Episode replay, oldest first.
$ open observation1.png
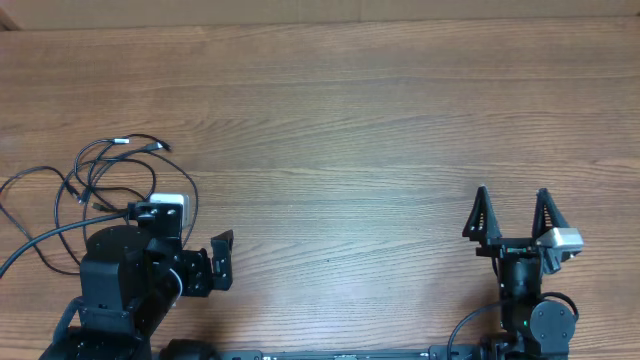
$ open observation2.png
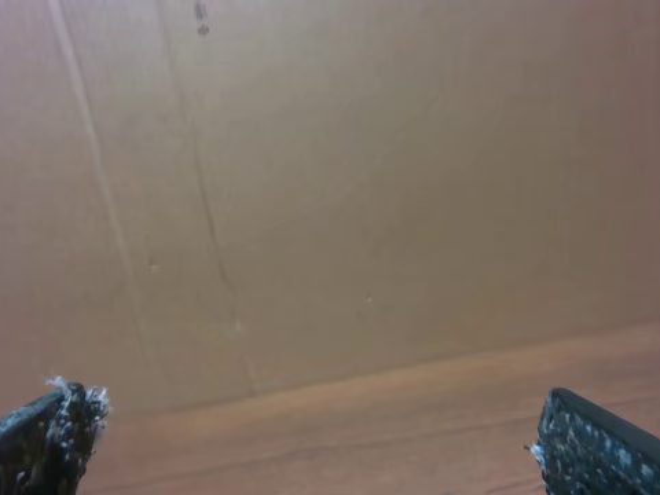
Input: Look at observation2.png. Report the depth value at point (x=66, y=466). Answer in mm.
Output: 81 mm
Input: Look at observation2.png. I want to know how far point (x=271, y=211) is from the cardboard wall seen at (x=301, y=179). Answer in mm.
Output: 62 mm
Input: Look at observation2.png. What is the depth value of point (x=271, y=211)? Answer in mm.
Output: 632 mm
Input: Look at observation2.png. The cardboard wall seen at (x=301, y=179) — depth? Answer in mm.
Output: 623 mm
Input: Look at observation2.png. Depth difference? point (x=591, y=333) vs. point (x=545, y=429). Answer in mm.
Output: 535 mm
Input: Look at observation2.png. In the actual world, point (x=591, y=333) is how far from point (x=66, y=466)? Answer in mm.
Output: 695 mm
